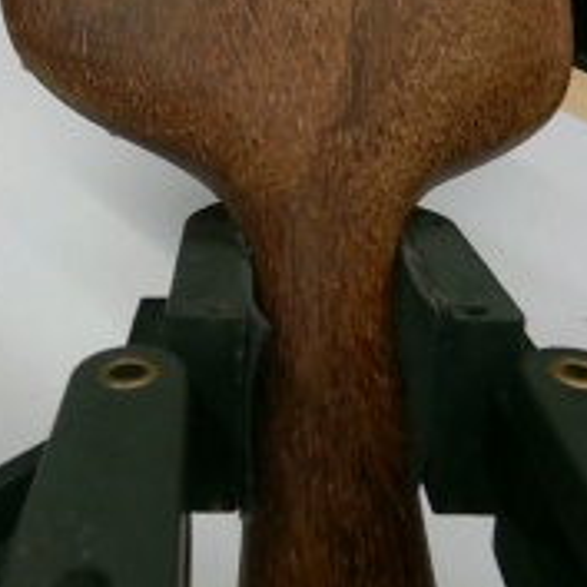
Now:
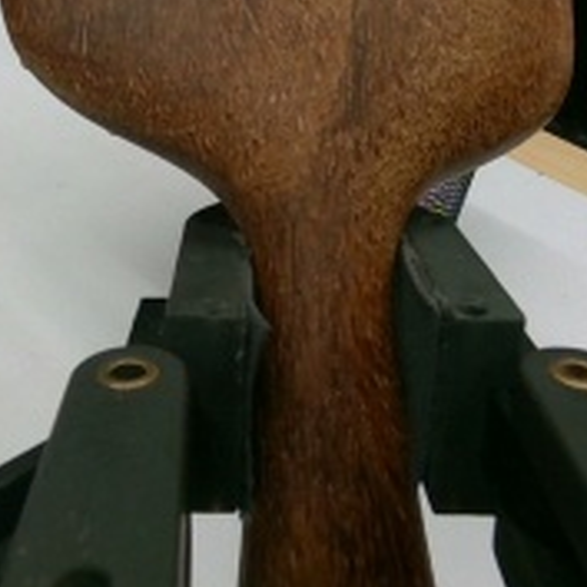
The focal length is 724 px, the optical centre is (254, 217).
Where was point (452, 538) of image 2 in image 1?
hidden
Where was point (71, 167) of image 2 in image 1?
[26, 87]
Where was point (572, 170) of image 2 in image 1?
hidden
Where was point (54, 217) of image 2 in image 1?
[7, 139]
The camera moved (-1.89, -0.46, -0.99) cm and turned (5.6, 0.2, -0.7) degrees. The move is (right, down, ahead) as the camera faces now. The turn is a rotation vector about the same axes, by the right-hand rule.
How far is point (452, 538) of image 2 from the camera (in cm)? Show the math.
In image 1: hidden, so can't triangulate
Estimated depth ≈ 22.9 cm
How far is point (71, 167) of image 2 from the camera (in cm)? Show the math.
In image 1: (26, 87)
Lens distortion: small
With the camera's turn undone = (26, 87) rotated by (-5.6, -0.2, 0.7) degrees = (27, 156)
Parallax in x = 27 - 71 = -44 px
Pixels from centre = 27 - 254 = -227 px
Depth = (focal length × move right - pixels from centre × move ahead) / parallax = (724 × (-1.89) - (-227) × (-0.99)) / (-44) = (-1368.36 - 224.73) / (-44) = -1593.09 / (-44) = 36.2 cm
